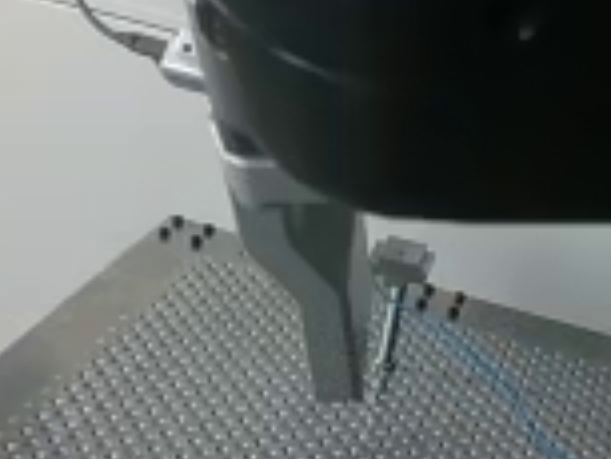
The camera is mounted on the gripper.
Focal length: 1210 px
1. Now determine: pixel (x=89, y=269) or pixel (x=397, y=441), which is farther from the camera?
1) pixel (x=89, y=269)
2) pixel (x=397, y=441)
1
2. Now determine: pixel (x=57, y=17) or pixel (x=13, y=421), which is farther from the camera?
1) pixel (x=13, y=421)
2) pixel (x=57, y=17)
2
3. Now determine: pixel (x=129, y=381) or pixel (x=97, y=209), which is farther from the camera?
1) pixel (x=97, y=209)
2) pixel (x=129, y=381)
1
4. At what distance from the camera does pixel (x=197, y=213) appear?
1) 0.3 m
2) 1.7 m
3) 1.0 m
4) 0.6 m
2
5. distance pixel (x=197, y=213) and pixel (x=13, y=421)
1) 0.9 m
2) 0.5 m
1
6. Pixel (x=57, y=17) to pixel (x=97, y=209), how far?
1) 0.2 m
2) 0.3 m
2
